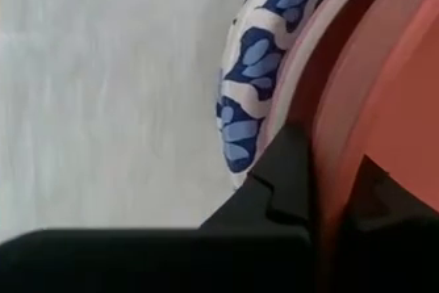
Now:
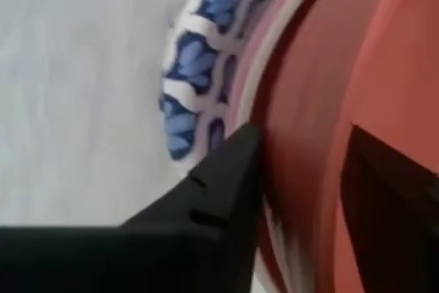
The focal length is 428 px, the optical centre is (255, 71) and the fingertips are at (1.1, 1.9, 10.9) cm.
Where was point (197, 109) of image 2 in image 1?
[260, 114]
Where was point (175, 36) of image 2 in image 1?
[239, 33]
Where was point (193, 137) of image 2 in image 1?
[255, 145]
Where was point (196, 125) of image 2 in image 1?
[258, 132]
